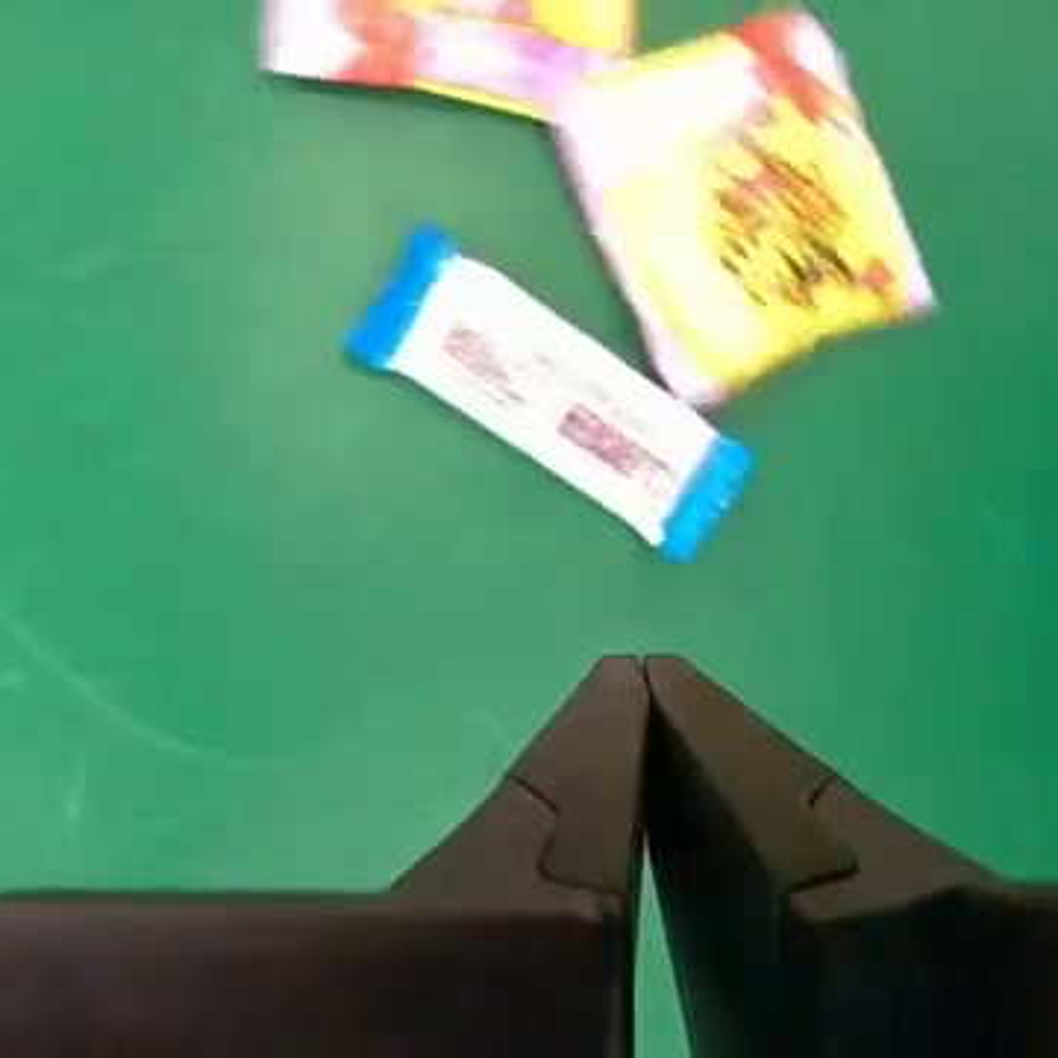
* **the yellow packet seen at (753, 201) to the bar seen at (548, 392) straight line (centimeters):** 7.1
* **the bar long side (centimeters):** 9.5
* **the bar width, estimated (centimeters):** 3.1
